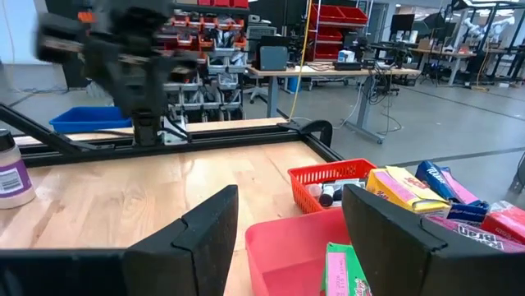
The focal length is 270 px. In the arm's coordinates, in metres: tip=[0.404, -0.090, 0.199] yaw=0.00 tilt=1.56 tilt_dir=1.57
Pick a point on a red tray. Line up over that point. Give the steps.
Red tray: pixel (287, 242)
Spot straight below the gripper: below the picture
Offset right in the picture ≈ 0.022 m
Offset up in the picture ≈ 0.152 m
Picture right, in the arm's axes = (cos(yaw), sin(yaw)) = (cos(0.00), sin(0.00)) = (1.000, 0.000)
Picture up, in the arm's axes = (-sin(yaw), cos(yaw)) = (0.000, 1.000)
Move = offset right · picture right + offset up · picture up = 0.022 · (1.000, 0.000) + 0.152 · (0.000, 1.000) = (0.022, 0.152) m
Goal = tip + move = (0.404, -0.090) + (0.022, 0.152) = (0.426, 0.062) m
Length of the move = √(0.022² + 0.152²) = 0.154 m
Lined up before moving (within 0.02 m)? 0.154 ≥ 0.02, so no
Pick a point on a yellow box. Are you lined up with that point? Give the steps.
Yellow box: pixel (392, 183)
Spot straight below the gripper: below the picture
Offset right in the picture ≈ 0.122 m
Offset up in the picture ≈ 0.143 m
Picture right, in the arm's axes = (cos(yaw), sin(yaw)) = (cos(0.00), sin(0.00)) = (1.000, 0.000)
Picture up, in the arm's axes = (-sin(yaw), cos(yaw)) = (0.000, 1.000)
Move = offset right · picture right + offset up · picture up = 0.122 · (1.000, 0.000) + 0.143 · (0.000, 1.000) = (0.122, 0.143) m
Goal = tip + move = (0.404, -0.090) + (0.122, 0.143) = (0.526, 0.053) m
Length of the move = √(0.122² + 0.143²) = 0.188 m
Lined up (within 0.02 m)? 0.188 ≥ 0.02, so no
